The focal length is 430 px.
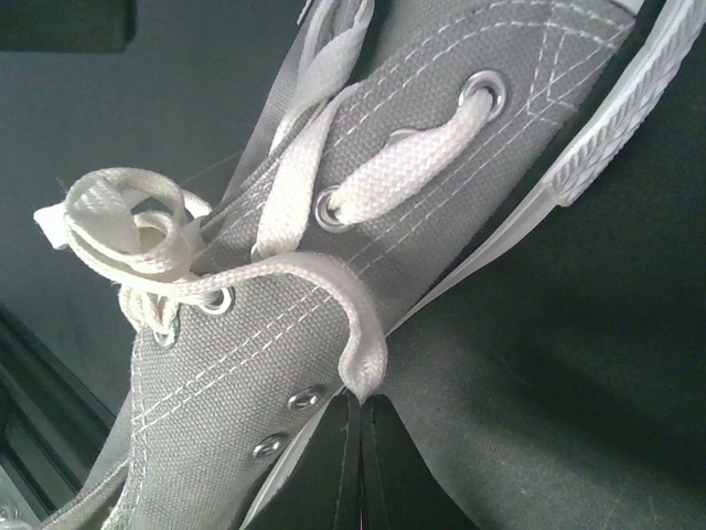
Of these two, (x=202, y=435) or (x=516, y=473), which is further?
(x=516, y=473)

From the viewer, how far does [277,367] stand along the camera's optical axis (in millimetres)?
90

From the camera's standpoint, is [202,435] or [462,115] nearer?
[462,115]

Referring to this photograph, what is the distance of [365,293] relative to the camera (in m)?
0.09

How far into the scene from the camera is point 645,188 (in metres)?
0.10

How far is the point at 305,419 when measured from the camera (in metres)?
0.10

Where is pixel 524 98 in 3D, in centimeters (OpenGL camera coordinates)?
(3.1, 3.0, -7.6)

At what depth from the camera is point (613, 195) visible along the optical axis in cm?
10.6

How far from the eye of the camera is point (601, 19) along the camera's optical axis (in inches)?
2.81

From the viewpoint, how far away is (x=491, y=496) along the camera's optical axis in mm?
123

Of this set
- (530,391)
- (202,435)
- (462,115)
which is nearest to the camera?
(462,115)

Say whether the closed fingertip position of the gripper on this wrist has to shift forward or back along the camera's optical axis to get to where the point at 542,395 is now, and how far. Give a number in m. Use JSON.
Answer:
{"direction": "forward", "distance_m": 0.019}

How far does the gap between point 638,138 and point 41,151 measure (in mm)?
287

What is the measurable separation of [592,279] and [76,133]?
9.82 inches

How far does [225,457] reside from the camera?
0.10m

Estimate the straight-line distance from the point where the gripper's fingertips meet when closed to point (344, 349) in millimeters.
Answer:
18

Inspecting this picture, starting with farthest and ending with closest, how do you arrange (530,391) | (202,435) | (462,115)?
1. (530,391)
2. (202,435)
3. (462,115)

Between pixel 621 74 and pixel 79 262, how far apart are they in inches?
9.72

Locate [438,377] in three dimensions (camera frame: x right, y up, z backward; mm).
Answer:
(27, -33, -130)

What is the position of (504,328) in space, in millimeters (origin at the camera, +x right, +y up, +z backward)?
(43, -17, -120)

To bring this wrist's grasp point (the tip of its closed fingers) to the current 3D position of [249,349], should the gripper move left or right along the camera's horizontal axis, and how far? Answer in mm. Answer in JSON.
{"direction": "left", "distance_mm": 23}

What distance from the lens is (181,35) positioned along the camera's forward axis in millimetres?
183

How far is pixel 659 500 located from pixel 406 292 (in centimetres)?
8.2

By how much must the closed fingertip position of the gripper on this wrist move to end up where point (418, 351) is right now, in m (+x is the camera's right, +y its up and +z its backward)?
(0.019, 0.007, -0.037)

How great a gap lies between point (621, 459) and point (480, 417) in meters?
0.04

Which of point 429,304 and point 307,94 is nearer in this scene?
point 307,94

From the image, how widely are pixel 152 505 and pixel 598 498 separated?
0.365 feet
